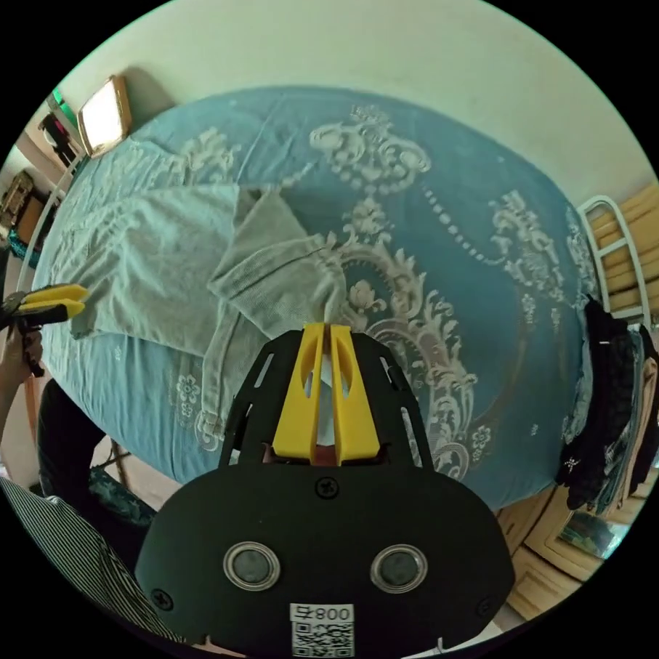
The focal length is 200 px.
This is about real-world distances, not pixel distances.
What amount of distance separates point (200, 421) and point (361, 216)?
0.401 m

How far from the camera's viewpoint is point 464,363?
0.277m

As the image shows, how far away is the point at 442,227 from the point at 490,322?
190 millimetres

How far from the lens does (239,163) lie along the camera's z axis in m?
0.311

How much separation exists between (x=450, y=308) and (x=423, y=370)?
0.108 metres

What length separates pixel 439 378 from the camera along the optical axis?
274mm

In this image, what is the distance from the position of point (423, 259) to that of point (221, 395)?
1.200ft

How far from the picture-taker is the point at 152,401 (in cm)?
24.9

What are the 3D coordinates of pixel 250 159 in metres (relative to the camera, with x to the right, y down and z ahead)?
(-0.164, -0.352, 0.313)

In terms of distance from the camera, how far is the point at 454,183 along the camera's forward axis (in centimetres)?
32.2

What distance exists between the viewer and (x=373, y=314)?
0.927 ft

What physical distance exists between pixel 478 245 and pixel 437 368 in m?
0.251

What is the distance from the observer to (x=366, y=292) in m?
0.285

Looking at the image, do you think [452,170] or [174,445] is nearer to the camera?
[174,445]

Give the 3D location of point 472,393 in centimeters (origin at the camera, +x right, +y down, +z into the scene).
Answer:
(23.4, 10.4, 27.1)

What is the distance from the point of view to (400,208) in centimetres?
30.5

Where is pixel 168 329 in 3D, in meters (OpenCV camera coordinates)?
(-0.256, 0.000, 0.261)

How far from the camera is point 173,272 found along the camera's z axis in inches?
10.66

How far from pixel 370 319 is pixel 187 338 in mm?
276
